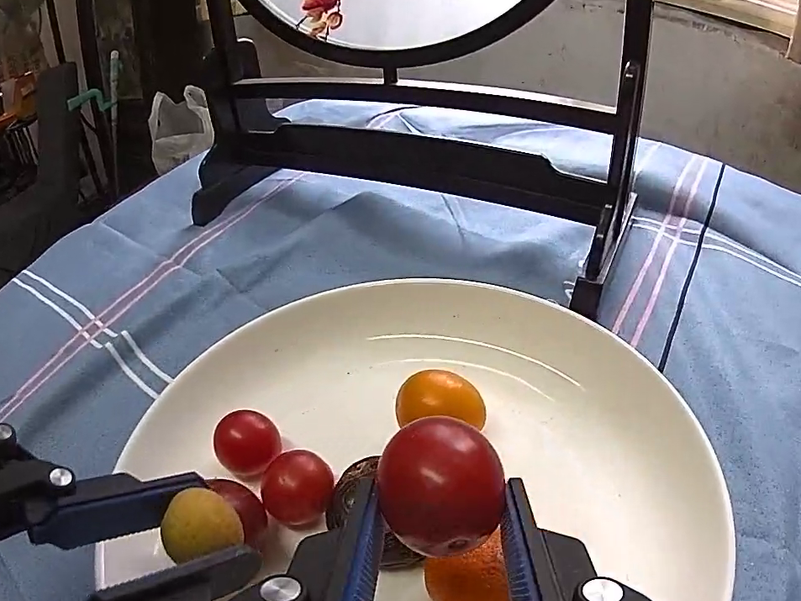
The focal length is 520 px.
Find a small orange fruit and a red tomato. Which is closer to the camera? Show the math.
Small orange fruit: at (432, 392), depth ≈ 21.8 cm
Red tomato: at (441, 479), depth ≈ 10.5 cm
Comparison: 10.5 < 21.8
Closer: red tomato
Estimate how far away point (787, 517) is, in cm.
20.1
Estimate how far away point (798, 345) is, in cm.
28.1
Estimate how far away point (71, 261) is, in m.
0.371
